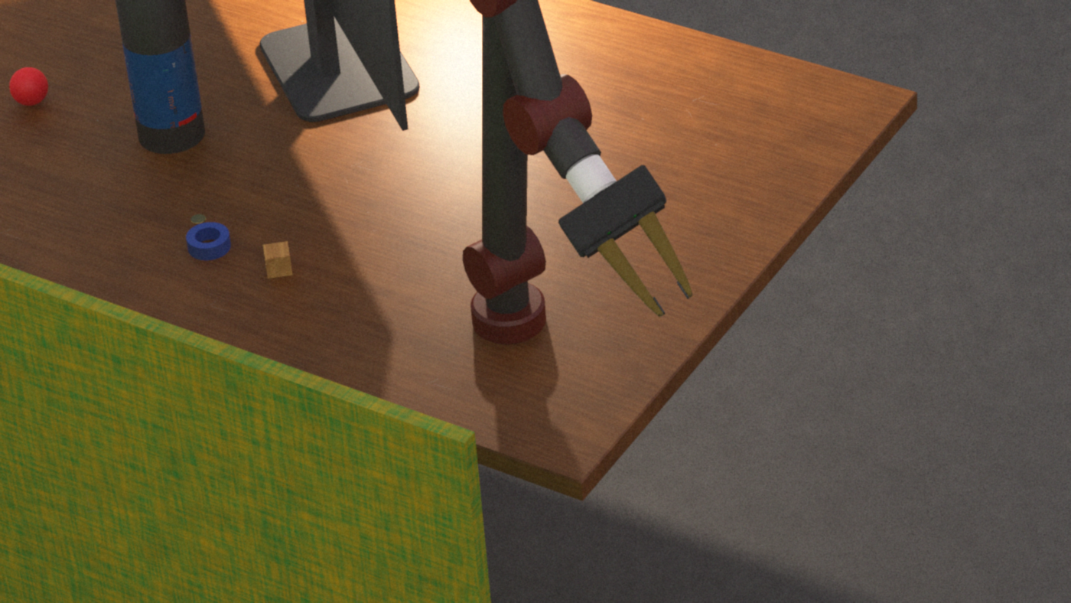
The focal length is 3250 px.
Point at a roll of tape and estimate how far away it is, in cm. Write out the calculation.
Pixel: (208, 248)
Edge pixels: (187, 244), (230, 237)
Size in the image = √((230 − 187)² + (244 − 237)²) = 44 px
Actual size ≈ 5.3 cm
Distance = focal length × actual size / size in the image = 3250 × 5.3 / 44 = 391.5 cm
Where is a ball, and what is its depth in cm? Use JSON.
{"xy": [28, 86], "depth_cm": 430.0}
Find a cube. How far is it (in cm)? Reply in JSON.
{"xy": [278, 259], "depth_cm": 399.2}
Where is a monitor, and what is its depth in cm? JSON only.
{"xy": [342, 60], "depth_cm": 435.6}
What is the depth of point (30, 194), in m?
4.18
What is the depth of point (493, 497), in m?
4.81
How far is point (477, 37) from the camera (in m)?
4.40
